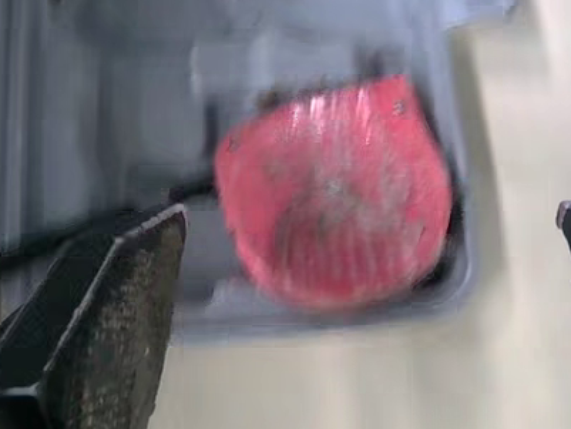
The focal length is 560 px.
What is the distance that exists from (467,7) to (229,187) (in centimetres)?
9.3

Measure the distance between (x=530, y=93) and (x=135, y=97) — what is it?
0.124m

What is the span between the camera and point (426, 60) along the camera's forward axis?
0.167 metres

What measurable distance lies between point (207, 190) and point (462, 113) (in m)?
0.083

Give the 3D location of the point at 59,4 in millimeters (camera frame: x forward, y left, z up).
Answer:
(162, 65, 60)

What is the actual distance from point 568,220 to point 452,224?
2.50 inches

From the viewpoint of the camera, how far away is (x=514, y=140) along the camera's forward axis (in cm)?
17.2

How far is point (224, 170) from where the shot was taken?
0.498 feet

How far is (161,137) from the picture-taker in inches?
6.54

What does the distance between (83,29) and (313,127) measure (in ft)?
0.242

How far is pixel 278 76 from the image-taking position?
168 mm

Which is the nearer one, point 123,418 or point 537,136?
point 123,418

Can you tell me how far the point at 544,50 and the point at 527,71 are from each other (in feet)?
0.034

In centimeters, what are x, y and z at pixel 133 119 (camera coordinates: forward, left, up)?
(16.6, 4.5, 2.8)

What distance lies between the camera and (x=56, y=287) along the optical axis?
0.224 ft

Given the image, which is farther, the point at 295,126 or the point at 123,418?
the point at 295,126

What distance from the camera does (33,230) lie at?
0.154 m

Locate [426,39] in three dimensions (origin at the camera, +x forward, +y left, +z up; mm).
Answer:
(168, -44, 55)

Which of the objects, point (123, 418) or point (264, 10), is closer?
point (123, 418)

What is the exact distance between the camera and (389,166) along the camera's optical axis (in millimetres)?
154

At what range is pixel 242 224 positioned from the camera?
146mm
